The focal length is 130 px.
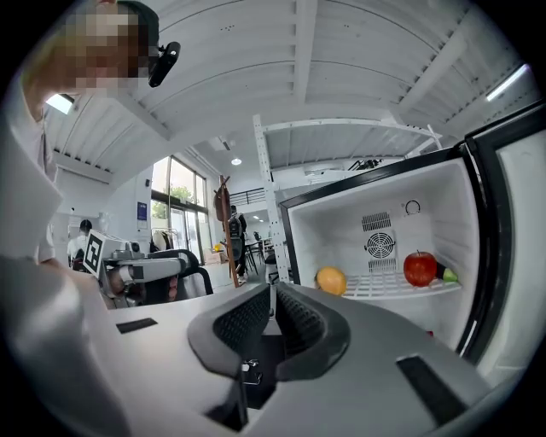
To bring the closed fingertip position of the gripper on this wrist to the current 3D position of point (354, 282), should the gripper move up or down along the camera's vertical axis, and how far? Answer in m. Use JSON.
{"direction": "down", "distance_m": 0.134}

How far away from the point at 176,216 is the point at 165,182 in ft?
3.925

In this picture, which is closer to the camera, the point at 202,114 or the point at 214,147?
the point at 202,114

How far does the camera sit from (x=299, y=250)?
0.982 ft

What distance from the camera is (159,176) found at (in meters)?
3.181

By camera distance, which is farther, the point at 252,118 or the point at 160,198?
the point at 160,198

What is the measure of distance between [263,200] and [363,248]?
19.910ft

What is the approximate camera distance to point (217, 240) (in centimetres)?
578.7

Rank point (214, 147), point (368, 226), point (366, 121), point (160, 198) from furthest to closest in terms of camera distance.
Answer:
point (214, 147), point (160, 198), point (366, 121), point (368, 226)

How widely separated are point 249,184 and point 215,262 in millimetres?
4022

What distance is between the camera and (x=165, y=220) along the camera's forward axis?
336.1cm

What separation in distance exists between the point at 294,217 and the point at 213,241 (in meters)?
6.148

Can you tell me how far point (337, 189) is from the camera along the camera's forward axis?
0.232m

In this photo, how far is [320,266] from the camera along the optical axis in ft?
1.203

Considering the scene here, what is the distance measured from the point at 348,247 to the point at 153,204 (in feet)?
14.871

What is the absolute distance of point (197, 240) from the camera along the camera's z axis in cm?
471.6

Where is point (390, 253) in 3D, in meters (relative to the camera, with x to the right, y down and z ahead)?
(0.351, 0.106, 0.302)

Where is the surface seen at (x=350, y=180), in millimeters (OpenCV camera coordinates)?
(143, -71, 215)

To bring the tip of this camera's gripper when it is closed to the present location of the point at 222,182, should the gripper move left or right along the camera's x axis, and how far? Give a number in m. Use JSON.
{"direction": "left", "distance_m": 0.405}

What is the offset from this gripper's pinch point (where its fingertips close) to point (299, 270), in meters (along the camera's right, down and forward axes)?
(0.068, 0.072, 0.186)

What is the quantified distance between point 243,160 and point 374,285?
20.263 ft

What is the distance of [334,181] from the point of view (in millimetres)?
678

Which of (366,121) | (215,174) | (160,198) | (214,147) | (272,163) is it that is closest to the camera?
(366,121)

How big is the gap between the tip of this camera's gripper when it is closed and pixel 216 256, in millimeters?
5468

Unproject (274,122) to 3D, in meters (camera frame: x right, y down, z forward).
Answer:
(0.013, -1.256, 1.455)

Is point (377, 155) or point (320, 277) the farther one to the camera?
point (377, 155)

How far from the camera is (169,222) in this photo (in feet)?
11.228
